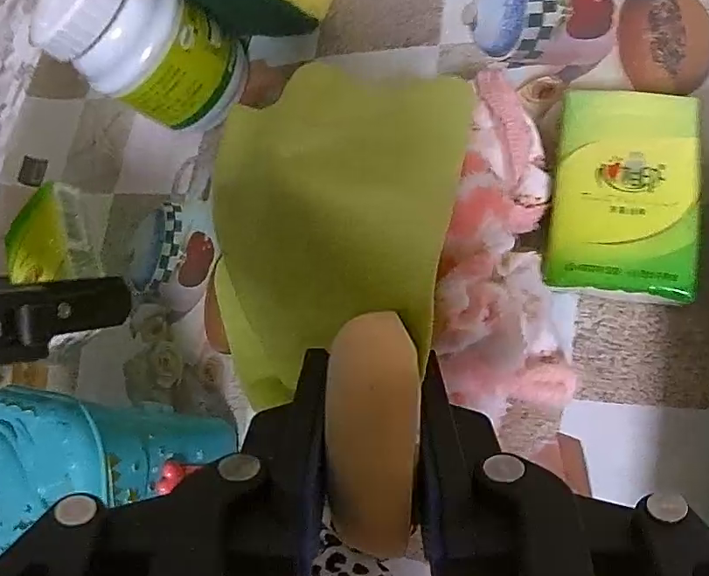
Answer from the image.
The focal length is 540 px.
(1) Taking depth into account, what's the distance between the spot at (450,547) and the pink fluffy cloth at (507,168)? (Unit: metres)
Solution: About 0.120m, straight-line.
(2) Between the spot at (677,100) and the spot at (450,547), what's closest to the camera?
Solution: the spot at (450,547)
(3) What's the depth to the pink fluffy cloth at (507,168)? (Unit: metres)
Solution: 0.159m from the camera.
(4) For this image, determine the depth of the spot at (184,384). (Unit: metres)
Solution: Approximately 0.237m.
(5) How far are the spot at (306,167) and the spot at (184,384) from each other? (Unit: metres)
Solution: Best guess: 0.131m.
